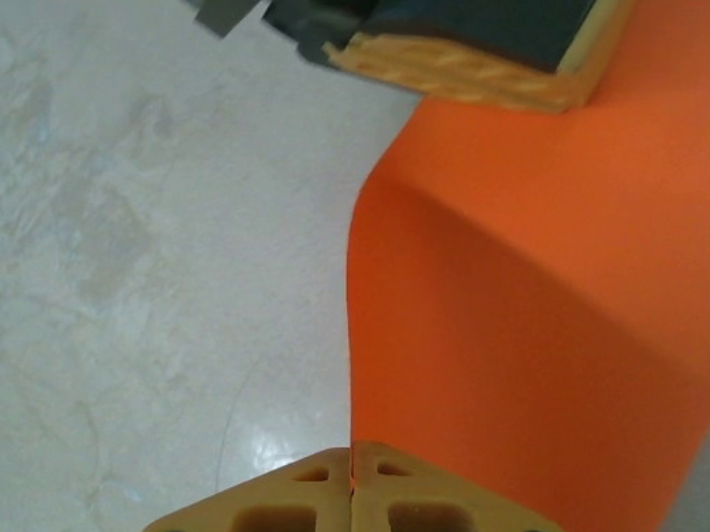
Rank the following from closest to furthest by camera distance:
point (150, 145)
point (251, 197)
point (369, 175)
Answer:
1. point (369, 175)
2. point (251, 197)
3. point (150, 145)

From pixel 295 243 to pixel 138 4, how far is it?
14.9 centimetres

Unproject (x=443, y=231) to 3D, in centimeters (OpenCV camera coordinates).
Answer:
(2.4, -0.9, 14.6)

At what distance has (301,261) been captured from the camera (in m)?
0.169

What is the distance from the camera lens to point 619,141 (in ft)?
0.431

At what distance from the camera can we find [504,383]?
0.426ft

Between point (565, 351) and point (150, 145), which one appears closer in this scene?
point (565, 351)

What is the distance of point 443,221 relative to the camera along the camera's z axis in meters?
0.147

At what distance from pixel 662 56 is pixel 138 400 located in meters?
0.189

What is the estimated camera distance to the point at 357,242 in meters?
0.160

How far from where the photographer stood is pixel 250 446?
0.163m

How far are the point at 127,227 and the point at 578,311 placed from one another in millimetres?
166

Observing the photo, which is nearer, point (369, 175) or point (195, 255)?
point (369, 175)

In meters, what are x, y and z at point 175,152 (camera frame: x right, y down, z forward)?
(-0.069, -0.044, 0.206)

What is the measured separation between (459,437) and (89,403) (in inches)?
5.61

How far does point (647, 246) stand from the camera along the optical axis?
0.405 ft

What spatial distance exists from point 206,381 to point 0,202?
16.1 cm

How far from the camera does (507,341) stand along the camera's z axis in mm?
132

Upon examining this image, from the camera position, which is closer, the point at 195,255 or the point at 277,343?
the point at 277,343

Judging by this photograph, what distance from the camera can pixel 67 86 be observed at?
9.85 inches

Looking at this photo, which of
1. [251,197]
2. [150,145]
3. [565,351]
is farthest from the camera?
[150,145]

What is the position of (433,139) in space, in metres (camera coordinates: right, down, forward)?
(0.022, -0.036, 0.154)

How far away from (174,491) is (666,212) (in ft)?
0.536
